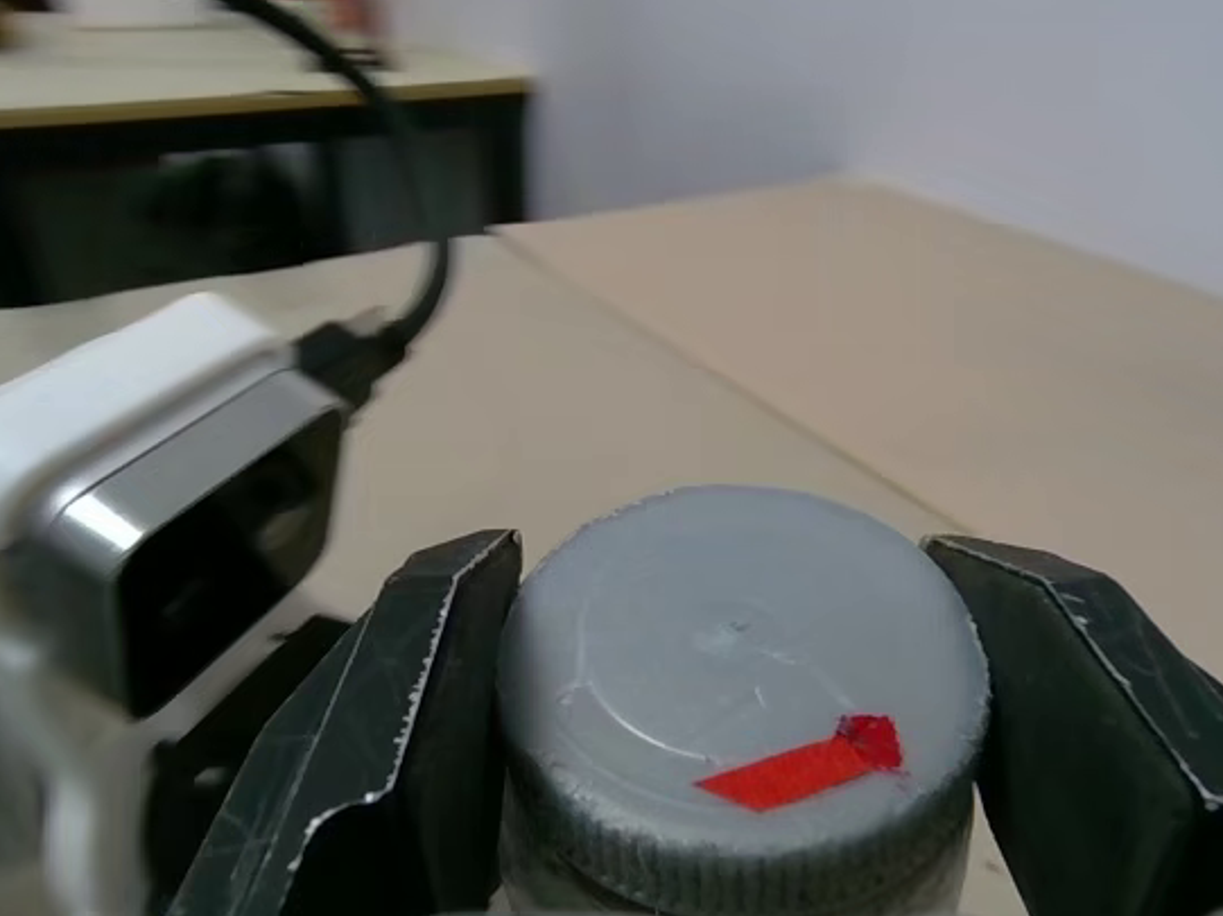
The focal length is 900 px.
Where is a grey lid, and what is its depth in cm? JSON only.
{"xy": [701, 634], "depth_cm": 8.4}
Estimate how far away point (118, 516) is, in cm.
10.9
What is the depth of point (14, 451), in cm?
10.9
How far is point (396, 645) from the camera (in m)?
0.070
